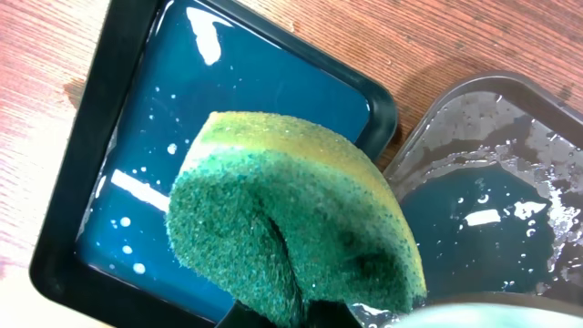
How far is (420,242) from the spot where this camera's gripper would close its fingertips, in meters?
0.194

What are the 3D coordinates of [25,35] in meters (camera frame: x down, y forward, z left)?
(-0.096, 0.216, 0.198)

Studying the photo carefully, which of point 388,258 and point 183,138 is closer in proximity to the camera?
point 388,258

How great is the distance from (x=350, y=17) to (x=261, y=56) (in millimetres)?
68

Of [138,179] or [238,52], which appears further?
[138,179]

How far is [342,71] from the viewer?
0.197 metres

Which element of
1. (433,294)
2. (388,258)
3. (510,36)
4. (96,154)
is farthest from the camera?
(433,294)

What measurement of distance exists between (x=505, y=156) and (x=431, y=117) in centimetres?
6.9

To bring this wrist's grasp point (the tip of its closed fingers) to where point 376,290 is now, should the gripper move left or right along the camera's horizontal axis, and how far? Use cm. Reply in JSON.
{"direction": "right", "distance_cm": 2.0}

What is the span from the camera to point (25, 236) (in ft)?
0.878

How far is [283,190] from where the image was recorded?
6.0 cm

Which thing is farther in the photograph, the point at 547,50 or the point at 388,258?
the point at 547,50

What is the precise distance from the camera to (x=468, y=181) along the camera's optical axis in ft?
0.769

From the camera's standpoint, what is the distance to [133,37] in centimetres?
19.5

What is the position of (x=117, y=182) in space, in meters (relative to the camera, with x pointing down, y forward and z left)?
(0.015, 0.246, 0.147)

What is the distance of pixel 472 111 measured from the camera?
0.716 ft

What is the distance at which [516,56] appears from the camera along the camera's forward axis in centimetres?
20.8

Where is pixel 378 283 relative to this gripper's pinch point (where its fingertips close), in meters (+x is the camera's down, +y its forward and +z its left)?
(-0.007, -0.030, -0.020)

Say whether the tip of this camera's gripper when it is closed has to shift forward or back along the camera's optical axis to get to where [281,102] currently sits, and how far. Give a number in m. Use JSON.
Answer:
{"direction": "forward", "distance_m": 0.125}

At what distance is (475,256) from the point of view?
25.4cm

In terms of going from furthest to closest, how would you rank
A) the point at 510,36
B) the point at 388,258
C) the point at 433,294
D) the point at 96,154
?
the point at 433,294 → the point at 96,154 → the point at 510,36 → the point at 388,258

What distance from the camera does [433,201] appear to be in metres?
0.241

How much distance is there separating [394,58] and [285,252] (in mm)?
192

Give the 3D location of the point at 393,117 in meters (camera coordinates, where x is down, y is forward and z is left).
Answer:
(-0.029, 0.183, -0.063)

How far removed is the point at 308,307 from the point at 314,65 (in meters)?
0.178

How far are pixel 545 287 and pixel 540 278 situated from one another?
0.037ft

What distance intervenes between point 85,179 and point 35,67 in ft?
0.299
